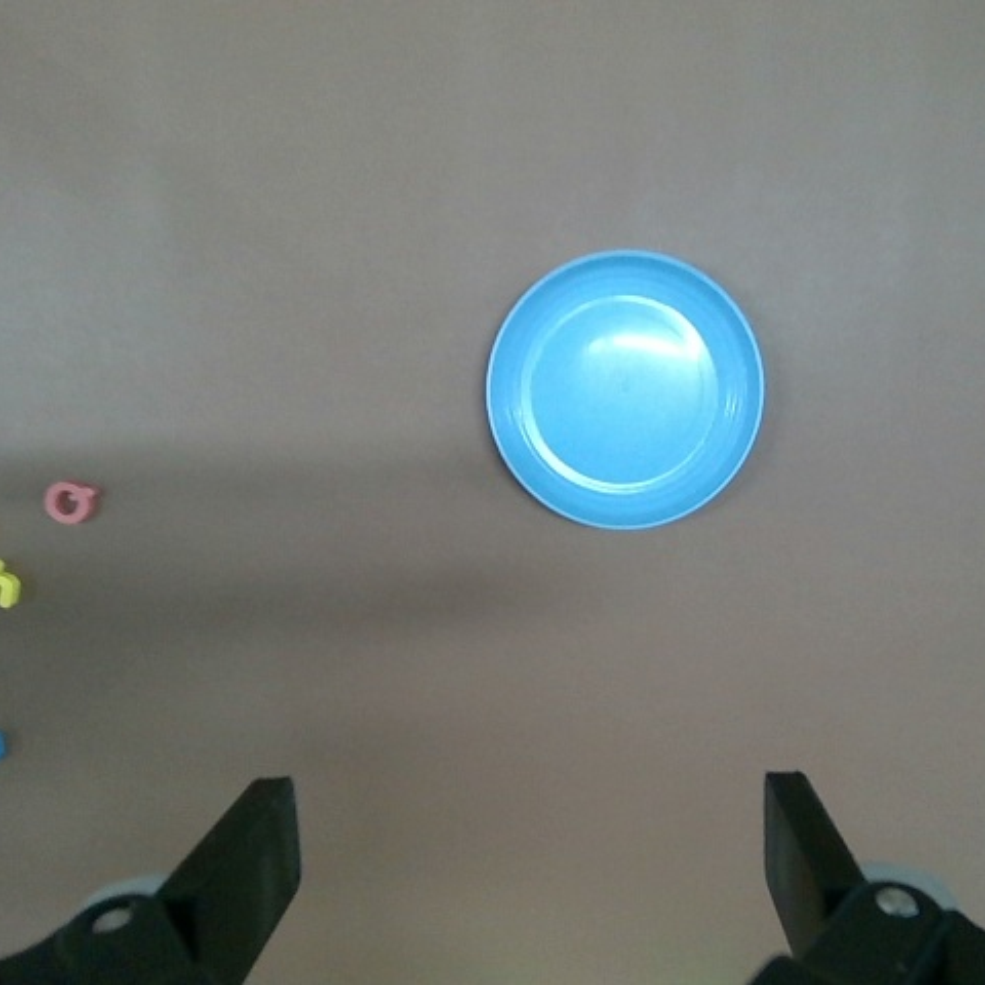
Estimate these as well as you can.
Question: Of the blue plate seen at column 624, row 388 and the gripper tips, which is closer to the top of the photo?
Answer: The blue plate seen at column 624, row 388

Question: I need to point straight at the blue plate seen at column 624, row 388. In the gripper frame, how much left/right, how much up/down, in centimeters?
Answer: Right: 4.4 cm / up: 8.9 cm

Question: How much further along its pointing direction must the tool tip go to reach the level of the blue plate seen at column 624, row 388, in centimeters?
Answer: Approximately 43.2 cm

